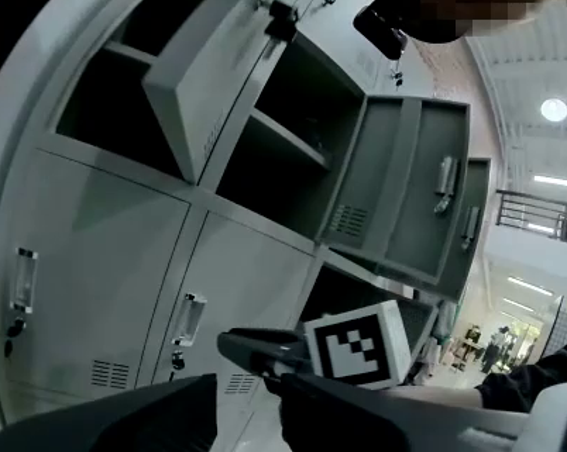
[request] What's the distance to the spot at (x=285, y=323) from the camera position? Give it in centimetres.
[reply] Estimated at 45.5 centimetres.
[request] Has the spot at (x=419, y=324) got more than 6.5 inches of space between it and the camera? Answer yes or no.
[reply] Yes.
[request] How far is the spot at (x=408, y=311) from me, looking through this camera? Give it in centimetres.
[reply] The camera is 42.7 centimetres from the spot at (x=408, y=311).
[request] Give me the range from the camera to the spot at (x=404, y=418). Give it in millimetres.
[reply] I'd say 39 millimetres.
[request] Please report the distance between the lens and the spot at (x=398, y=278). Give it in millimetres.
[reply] It's about 549 millimetres away.
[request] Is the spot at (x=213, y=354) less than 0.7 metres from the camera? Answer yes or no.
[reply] Yes.
